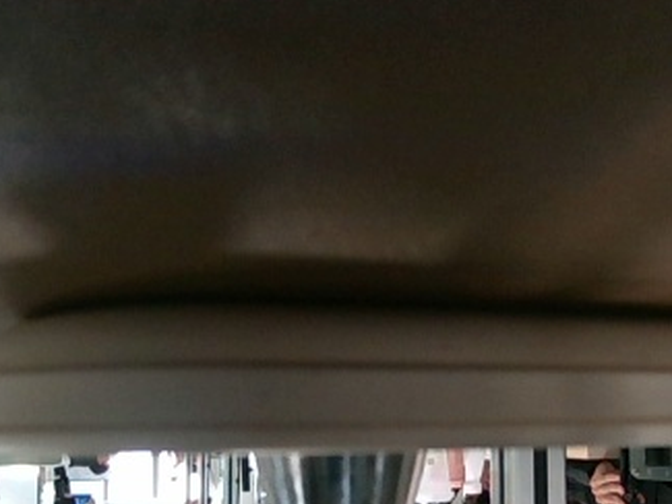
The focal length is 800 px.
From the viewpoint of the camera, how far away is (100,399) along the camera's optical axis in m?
0.07

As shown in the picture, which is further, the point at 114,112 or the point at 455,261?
the point at 455,261

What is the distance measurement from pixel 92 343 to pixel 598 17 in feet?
0.17

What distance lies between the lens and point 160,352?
72 mm

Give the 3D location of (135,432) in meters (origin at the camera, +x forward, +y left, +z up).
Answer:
(0.068, 0.017, -0.016)

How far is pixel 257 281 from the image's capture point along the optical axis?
0.08m

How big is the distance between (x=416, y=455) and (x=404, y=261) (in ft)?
0.24

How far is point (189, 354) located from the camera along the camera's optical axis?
0.236ft

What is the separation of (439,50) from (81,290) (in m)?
0.06

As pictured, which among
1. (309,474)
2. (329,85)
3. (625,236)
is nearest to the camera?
(329,85)

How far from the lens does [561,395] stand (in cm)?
7.7

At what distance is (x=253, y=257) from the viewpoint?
77 mm

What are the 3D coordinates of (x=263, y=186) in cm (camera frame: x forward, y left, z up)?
(6.3, 0.5, 0.5)

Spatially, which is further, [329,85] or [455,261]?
[455,261]

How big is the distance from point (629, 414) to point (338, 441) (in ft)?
0.10

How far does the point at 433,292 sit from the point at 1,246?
0.141ft

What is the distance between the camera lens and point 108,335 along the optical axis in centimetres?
7.4

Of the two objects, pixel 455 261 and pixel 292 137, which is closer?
pixel 292 137

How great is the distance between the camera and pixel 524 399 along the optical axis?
2.99 inches

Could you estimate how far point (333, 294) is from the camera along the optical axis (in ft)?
0.28

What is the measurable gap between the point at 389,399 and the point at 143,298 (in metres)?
0.03

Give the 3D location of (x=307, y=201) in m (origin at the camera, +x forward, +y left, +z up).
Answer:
(0.065, 0.002, 0.004)

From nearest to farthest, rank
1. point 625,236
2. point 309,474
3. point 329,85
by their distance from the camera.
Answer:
point 329,85 < point 625,236 < point 309,474
